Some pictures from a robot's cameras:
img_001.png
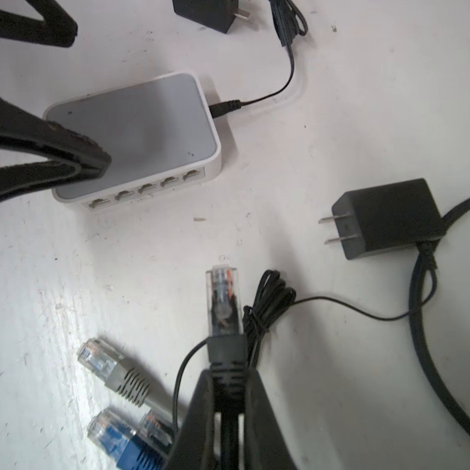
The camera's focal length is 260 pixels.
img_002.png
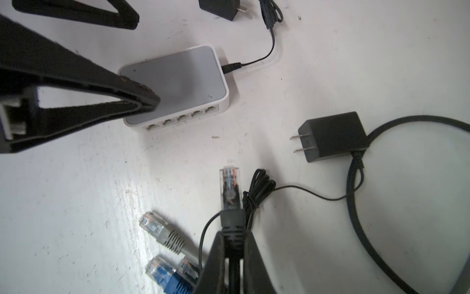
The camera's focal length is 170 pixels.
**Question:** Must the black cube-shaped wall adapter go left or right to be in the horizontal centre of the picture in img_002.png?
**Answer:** Left

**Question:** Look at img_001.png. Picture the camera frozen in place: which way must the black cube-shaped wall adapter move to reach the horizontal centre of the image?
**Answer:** Left

